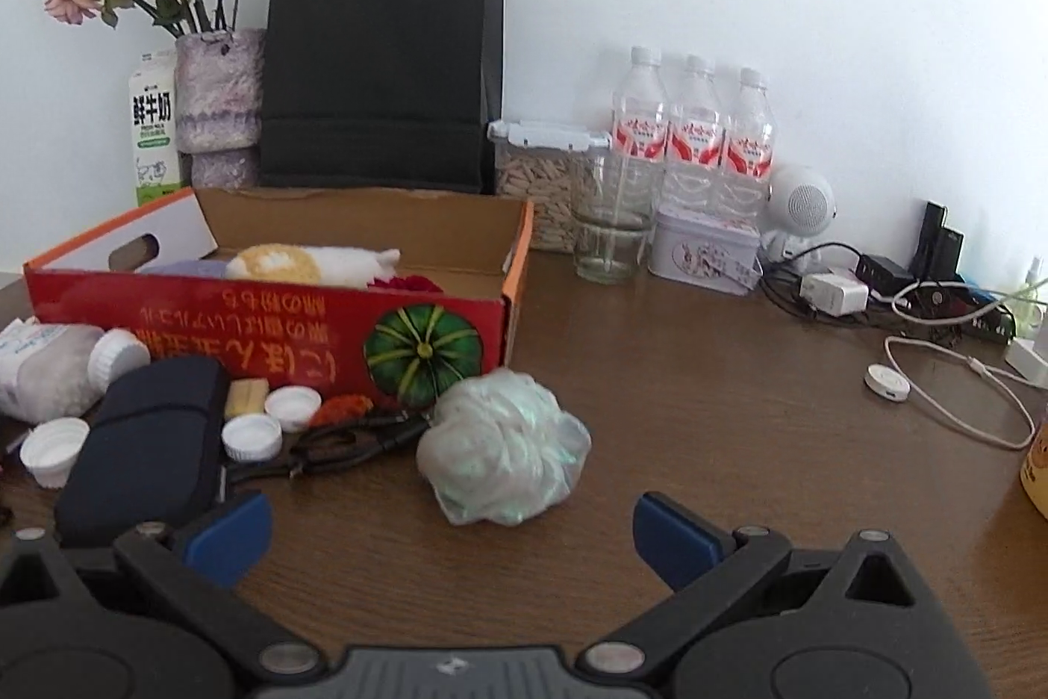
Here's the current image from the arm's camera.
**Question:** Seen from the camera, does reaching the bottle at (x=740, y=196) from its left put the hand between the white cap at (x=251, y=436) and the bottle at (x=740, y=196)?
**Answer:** yes

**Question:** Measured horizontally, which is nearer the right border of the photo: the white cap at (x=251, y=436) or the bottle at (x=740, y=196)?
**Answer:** the bottle

